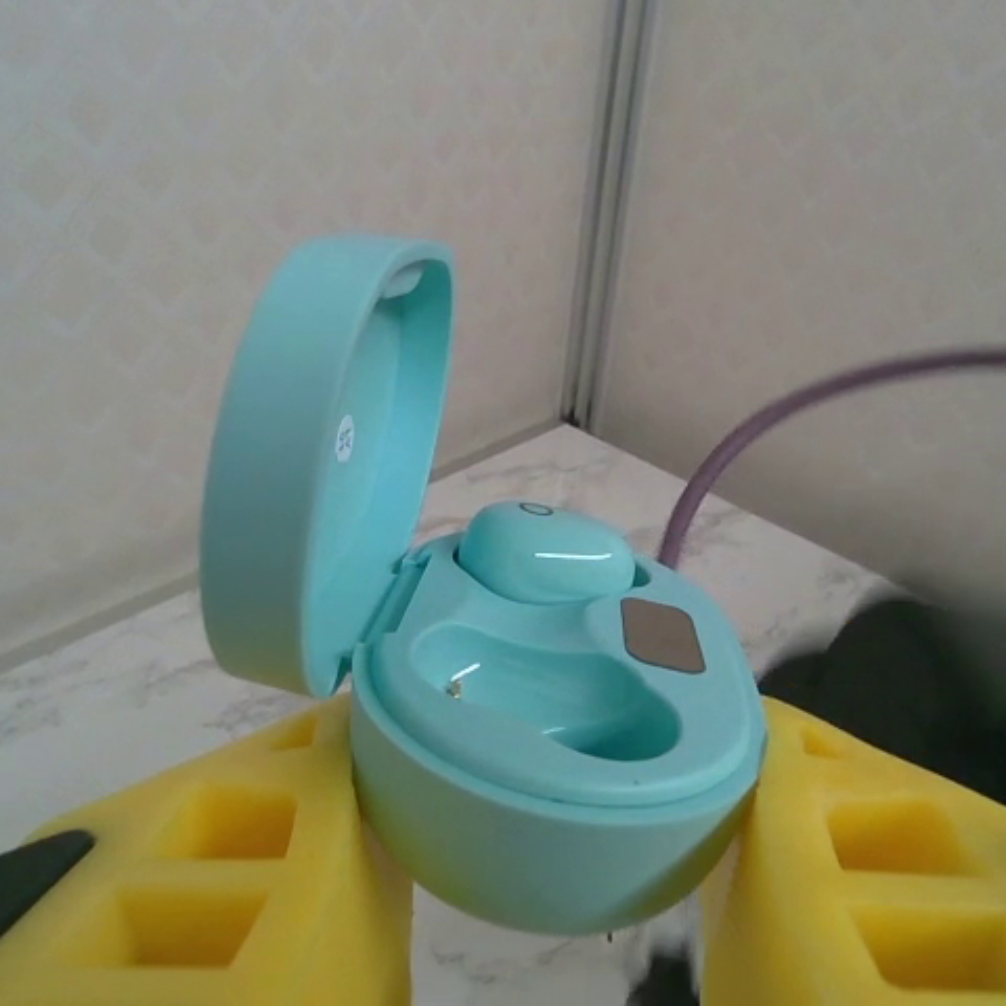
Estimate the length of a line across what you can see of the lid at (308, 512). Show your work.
Physical size ≈ 4.1 cm
Edge pixels: (269, 685), (372, 237)
Apparent size = √((372 − 269)² + (685 − 237)²) = 460 px
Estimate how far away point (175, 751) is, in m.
0.500
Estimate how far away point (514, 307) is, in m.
0.843
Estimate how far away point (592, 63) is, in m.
0.772
